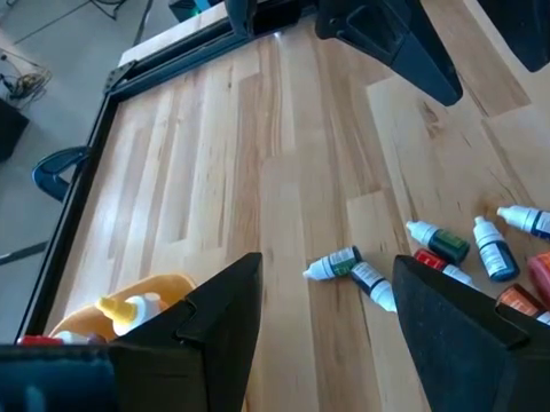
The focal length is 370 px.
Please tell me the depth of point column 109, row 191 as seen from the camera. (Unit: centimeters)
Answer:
In this image, the depth of point column 109, row 191 is roughly 52.8cm.
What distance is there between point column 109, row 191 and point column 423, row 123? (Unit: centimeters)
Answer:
The real-world distance between point column 109, row 191 and point column 423, row 123 is approximately 41.6cm.
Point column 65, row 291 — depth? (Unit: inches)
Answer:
From the lens, point column 65, row 291 is about 17.9in away.
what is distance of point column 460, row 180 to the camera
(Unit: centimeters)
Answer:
From the viewpoint of this photo, point column 460, row 180 is 29.7cm away.
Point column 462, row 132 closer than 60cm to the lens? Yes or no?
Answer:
Yes.
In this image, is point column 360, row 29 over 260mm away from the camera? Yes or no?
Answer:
No.
